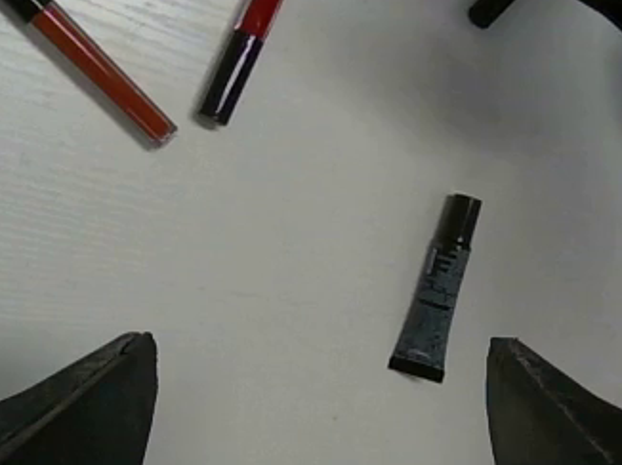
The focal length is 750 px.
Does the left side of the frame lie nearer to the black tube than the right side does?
no
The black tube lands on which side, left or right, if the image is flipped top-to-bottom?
right
